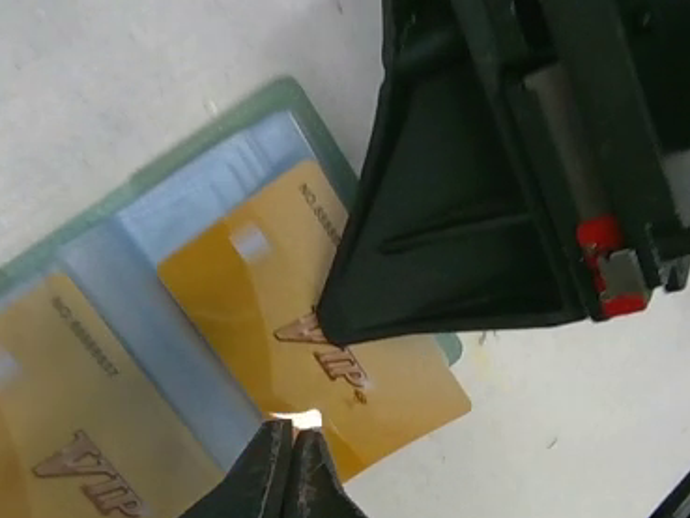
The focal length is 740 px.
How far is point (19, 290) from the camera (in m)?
0.189
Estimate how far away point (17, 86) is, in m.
0.190
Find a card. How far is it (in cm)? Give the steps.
Position in the image: (249, 277)
Edges: (232, 211), (391, 449)
Span in the image = sqrt((391 - 232)^2 + (449 - 211)^2) = 286 px
Actual span: about 8.2 cm
Depth = focal length * actual span / span in the image = 740 * 8.2 / 286 = 21.2 cm
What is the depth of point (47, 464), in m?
0.188
